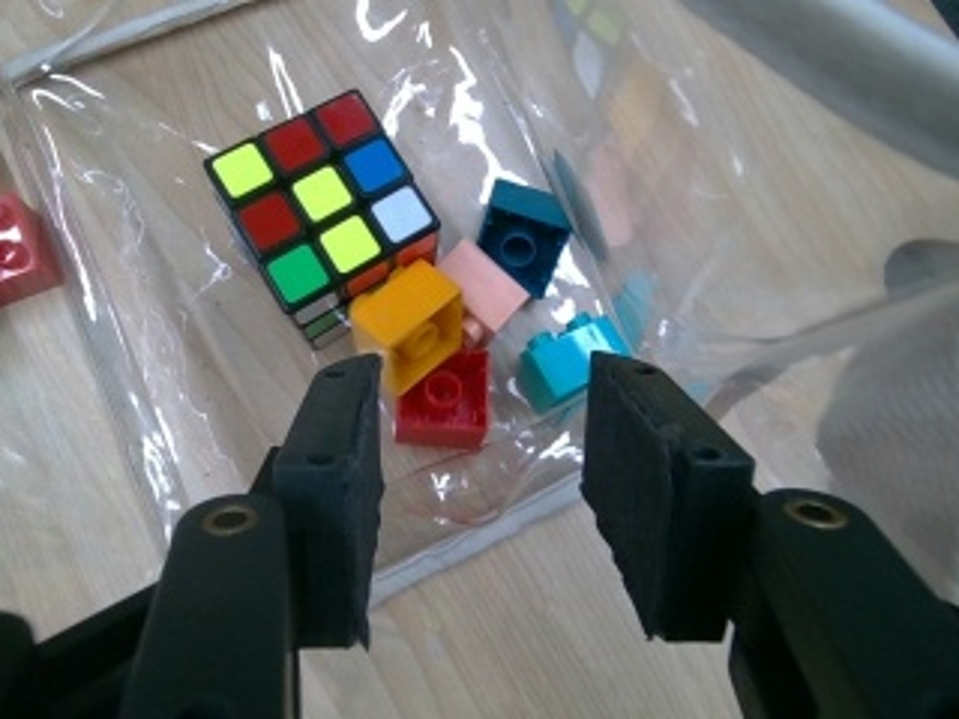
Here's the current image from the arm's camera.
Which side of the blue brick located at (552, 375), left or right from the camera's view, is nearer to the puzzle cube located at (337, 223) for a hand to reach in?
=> left
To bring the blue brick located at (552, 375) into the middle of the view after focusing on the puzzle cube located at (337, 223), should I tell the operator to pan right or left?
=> right
